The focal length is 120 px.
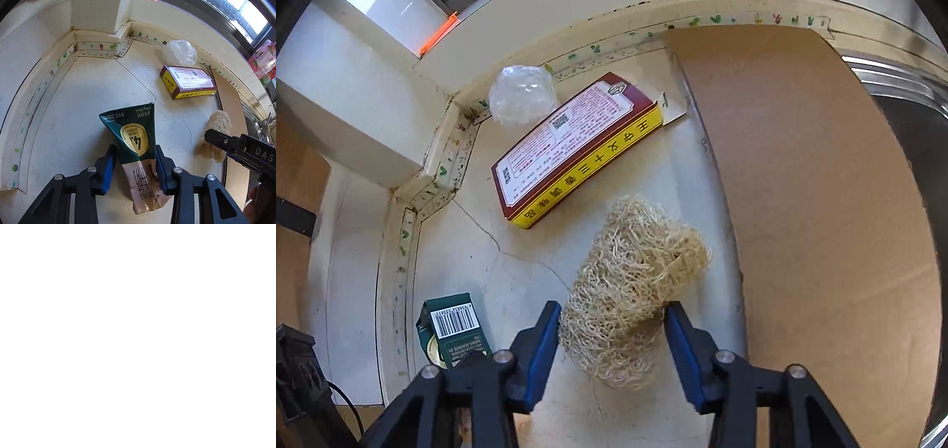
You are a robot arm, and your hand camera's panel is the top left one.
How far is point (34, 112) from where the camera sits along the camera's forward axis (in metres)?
0.112

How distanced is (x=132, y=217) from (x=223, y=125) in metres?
0.181

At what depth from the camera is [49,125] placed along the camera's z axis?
0.380 feet

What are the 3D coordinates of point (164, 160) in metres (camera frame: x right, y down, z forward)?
(0.023, 0.041, 0.091)

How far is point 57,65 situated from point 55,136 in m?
0.116

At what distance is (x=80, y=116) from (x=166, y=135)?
0.388 feet

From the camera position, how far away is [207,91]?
20.1 cm

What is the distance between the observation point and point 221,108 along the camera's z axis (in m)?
0.212

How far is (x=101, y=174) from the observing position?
0.231 ft

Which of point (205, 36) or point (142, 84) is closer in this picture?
point (142, 84)

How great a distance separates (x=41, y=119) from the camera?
11.5cm

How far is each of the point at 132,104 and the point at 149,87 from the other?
0.045 meters

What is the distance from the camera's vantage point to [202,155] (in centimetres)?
15.1

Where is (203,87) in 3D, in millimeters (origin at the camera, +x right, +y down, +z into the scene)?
(124, -48, 188)

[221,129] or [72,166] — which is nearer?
[72,166]

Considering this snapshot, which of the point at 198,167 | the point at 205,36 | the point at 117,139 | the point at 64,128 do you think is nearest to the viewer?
the point at 117,139

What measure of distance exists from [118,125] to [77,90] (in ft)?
0.309

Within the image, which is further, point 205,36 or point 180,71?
point 205,36

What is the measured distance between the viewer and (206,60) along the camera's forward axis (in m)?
0.269

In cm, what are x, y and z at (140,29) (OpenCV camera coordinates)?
(1.0, -20.6, 23.1)

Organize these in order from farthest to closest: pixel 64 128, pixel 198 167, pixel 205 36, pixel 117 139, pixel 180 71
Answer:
1. pixel 205 36
2. pixel 180 71
3. pixel 198 167
4. pixel 64 128
5. pixel 117 139

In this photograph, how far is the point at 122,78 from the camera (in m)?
0.178

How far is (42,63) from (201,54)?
356mm
